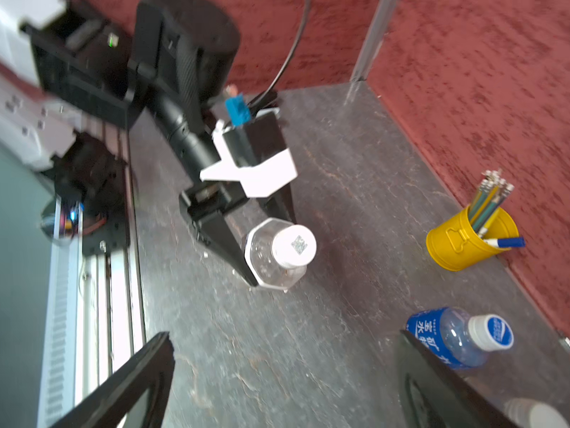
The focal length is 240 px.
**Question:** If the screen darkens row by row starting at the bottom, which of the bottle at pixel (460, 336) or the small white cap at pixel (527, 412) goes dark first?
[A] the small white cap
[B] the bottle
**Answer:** A

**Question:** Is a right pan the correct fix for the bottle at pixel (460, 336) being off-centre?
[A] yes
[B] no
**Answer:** A

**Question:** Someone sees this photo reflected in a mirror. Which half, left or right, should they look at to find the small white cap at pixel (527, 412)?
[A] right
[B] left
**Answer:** B

